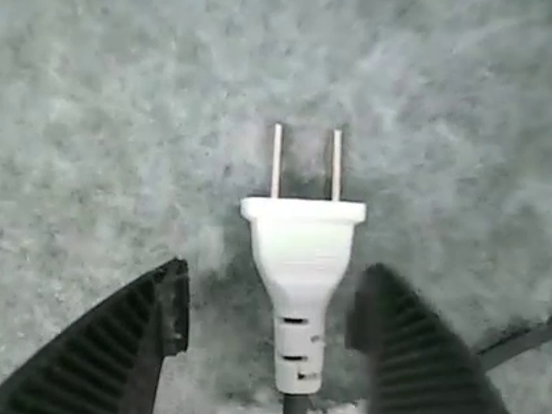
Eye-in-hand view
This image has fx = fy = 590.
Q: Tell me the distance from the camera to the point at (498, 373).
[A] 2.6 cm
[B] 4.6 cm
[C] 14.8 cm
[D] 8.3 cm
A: C
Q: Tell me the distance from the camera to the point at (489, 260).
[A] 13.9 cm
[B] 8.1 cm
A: A
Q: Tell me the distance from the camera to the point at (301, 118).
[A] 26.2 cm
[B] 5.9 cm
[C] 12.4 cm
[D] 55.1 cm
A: C
